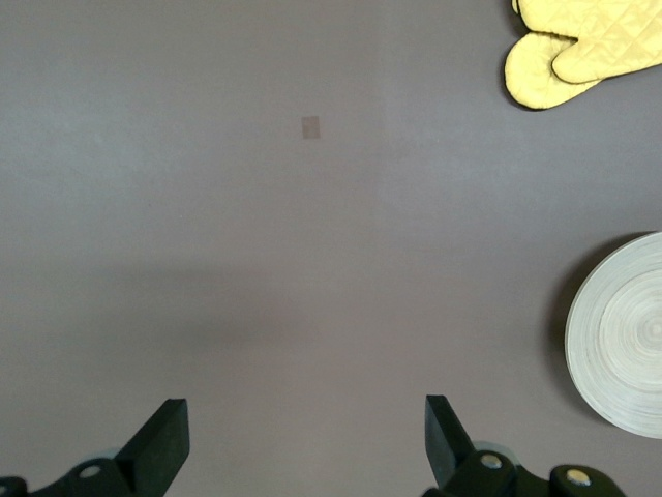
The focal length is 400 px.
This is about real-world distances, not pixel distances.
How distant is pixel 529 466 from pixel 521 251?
334 mm

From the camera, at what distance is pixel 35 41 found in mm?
538

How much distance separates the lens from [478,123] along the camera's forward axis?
1.798 feet

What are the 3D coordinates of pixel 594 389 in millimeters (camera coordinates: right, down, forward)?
(367, 193, 560)

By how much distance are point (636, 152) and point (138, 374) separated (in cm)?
78.3

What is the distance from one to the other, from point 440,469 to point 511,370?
0.530 m

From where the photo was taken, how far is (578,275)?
57.3 cm

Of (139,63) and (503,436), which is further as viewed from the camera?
(503,436)

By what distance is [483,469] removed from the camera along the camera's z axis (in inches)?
3.98

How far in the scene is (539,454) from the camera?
1.994ft

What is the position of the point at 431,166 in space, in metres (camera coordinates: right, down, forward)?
(0.135, -0.120, 0.556)

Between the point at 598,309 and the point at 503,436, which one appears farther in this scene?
the point at 503,436

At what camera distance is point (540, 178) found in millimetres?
556

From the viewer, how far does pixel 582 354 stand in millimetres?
554

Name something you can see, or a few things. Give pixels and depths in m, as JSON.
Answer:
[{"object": "plate", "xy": [622, 347], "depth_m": 0.565}]

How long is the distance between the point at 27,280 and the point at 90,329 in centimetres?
11.5

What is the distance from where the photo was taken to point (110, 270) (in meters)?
0.577
